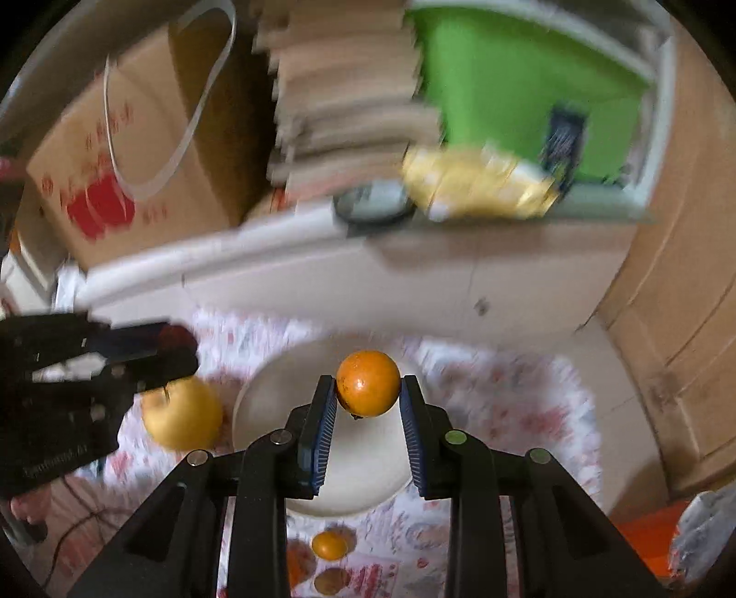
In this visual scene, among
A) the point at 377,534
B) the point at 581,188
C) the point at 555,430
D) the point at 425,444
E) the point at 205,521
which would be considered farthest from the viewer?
the point at 581,188

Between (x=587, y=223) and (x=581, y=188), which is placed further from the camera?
(x=587, y=223)

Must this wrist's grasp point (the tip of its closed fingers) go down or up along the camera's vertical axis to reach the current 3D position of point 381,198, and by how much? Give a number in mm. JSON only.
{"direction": "up", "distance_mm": 159}

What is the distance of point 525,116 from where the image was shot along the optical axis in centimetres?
26.1

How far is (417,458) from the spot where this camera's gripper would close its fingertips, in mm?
56

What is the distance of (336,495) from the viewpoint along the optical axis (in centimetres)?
21.6

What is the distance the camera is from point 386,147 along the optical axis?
31.6 centimetres

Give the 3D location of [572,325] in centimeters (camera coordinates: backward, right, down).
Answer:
(-61.7, 55.5, 4.2)

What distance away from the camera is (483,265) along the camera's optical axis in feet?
1.317

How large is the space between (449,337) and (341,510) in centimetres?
39.9

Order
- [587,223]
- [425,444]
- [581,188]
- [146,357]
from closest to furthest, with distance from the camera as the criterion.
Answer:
[425,444] → [146,357] → [581,188] → [587,223]

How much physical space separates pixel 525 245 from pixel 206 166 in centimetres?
45.0

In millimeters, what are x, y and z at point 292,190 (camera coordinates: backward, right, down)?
(-330, -96, -154)

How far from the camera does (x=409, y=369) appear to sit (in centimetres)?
27.5

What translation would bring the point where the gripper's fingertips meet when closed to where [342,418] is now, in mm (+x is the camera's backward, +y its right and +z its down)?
(-137, -26, 71)

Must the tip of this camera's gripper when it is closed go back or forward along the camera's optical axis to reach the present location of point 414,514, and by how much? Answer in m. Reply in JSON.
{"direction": "forward", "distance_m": 0.070}

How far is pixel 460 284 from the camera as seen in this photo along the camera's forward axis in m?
0.428

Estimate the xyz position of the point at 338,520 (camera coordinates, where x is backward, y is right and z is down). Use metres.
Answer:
(-0.203, -0.027, 0.190)

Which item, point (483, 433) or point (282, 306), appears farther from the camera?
point (282, 306)

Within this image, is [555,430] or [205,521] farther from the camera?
[555,430]

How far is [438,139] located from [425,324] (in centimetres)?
30.4

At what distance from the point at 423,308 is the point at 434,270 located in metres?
0.079

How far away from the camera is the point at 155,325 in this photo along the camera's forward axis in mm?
131

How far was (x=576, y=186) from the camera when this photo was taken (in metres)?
0.335

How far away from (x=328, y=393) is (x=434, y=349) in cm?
22.2

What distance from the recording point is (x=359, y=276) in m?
0.386

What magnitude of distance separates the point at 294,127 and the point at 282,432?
0.332 metres
